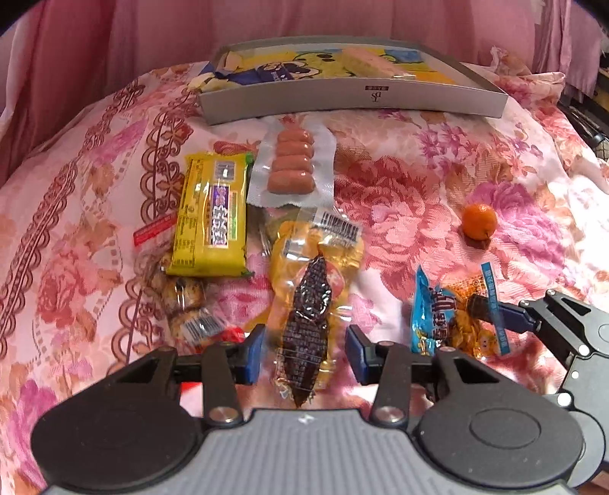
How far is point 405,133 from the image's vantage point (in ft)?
0.792

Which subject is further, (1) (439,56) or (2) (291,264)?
(1) (439,56)

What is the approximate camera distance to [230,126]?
0.773 ft

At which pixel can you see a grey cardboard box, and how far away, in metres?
(354, 101), 0.239 metres

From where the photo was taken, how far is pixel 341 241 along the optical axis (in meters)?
0.183

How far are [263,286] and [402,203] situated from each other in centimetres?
15.5

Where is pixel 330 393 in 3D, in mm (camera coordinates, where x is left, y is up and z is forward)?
(-13, -75, 151)

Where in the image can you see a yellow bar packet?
(211, 217)

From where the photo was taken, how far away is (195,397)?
0.143 m

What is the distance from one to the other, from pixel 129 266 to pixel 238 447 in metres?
0.201

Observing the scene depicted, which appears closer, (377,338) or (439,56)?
(377,338)

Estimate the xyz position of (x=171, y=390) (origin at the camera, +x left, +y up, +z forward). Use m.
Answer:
(0.041, -0.037, 0.071)

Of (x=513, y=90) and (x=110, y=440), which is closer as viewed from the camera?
(x=110, y=440)

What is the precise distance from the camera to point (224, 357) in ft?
0.288

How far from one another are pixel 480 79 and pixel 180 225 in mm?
407

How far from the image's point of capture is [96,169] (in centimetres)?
21.7

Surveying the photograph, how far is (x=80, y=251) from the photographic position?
191 mm

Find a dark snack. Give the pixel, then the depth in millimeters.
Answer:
(308, 324), 142 millimeters

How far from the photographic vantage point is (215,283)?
0.610 feet

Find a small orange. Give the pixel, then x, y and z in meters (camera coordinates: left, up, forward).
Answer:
(480, 221), at (-0.159, 0.039, 0.222)

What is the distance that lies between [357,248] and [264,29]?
0.557 meters
